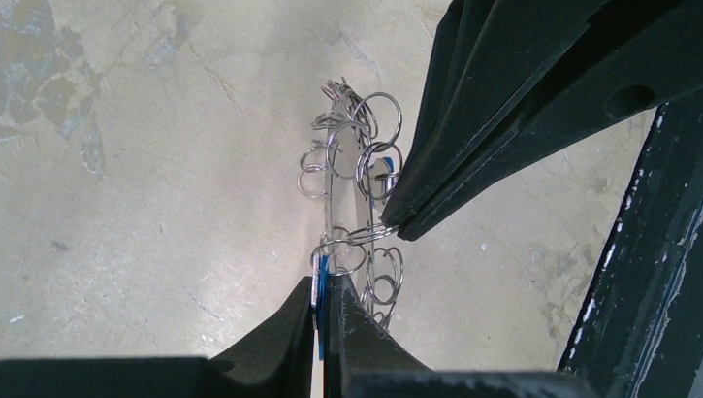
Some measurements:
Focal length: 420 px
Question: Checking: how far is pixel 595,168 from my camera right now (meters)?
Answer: I'd say 0.326 m.

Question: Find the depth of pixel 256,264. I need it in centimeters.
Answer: 28.5 cm from the camera.

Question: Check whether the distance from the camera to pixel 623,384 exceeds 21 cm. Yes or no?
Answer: yes

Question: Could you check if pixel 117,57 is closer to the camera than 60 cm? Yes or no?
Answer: yes

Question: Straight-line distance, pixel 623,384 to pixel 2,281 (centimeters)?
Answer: I'd say 45.7 cm.

